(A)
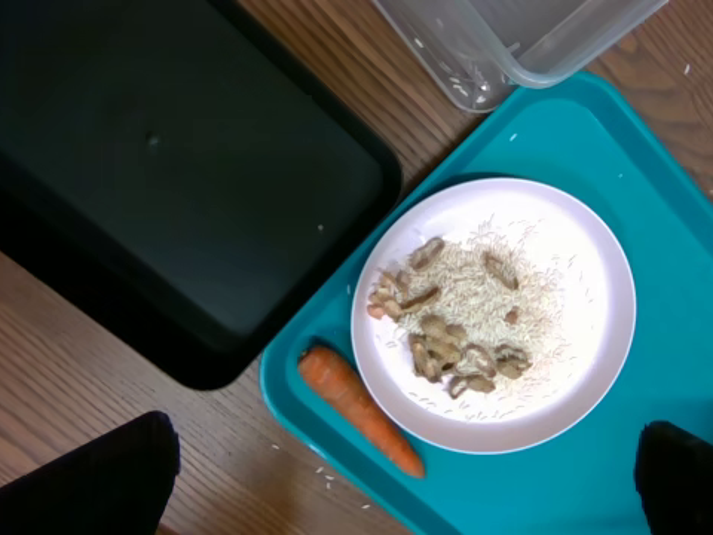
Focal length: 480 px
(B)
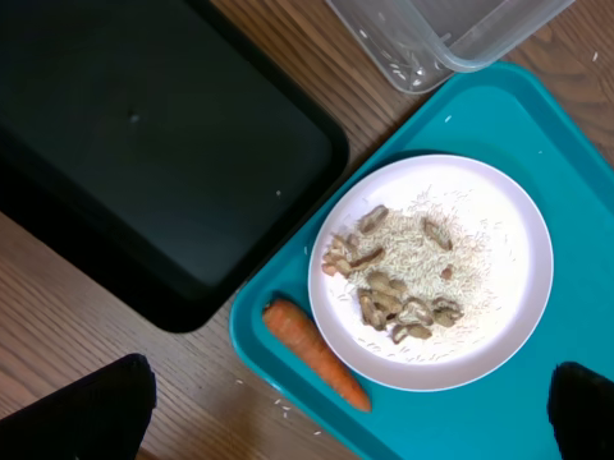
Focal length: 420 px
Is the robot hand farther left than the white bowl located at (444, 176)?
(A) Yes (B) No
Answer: A
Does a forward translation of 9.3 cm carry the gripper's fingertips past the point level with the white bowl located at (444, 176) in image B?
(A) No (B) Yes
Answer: A
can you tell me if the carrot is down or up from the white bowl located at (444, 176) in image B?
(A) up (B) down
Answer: B
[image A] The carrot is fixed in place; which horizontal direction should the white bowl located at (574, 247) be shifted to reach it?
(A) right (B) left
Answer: B
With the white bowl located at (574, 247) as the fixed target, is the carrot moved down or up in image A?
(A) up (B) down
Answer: A
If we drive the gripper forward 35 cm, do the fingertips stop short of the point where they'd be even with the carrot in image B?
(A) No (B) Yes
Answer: A
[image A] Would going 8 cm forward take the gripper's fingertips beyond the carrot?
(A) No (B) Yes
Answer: A
